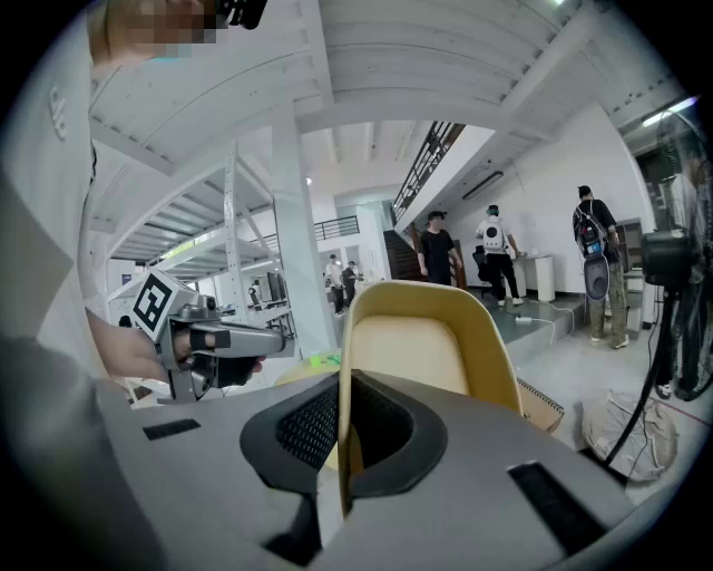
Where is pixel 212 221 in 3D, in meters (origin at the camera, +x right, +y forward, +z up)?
(-1.243, 1.151, 0.561)

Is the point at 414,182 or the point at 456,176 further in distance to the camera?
the point at 414,182

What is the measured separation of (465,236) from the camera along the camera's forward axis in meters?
3.897

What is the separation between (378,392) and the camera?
3.10 inches

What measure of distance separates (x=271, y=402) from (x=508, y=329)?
2.408 metres

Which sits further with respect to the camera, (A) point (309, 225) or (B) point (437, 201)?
(B) point (437, 201)

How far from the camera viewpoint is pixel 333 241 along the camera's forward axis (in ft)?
19.026

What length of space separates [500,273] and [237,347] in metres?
3.760

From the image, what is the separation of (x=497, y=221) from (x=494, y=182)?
1.080m

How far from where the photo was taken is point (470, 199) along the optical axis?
334.1 cm

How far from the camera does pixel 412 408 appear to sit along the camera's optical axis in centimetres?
6.1

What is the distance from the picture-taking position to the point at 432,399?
0.068 m

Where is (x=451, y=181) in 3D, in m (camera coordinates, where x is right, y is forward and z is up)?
(1.856, 2.667, 2.010)

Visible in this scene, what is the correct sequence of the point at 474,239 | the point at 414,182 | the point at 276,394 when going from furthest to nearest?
the point at 414,182, the point at 474,239, the point at 276,394

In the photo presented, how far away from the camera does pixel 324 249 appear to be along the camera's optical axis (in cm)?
581.4

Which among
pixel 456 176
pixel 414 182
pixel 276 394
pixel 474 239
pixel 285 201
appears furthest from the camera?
pixel 414 182

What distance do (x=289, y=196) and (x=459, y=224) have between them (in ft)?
14.857

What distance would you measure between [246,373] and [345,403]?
16.6cm

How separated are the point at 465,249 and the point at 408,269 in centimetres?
169.8

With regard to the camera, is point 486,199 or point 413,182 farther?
point 413,182

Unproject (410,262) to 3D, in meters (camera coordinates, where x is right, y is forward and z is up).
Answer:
(1.503, 4.411, 0.629)

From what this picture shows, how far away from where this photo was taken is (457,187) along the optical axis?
10.718ft

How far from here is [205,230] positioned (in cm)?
121.6
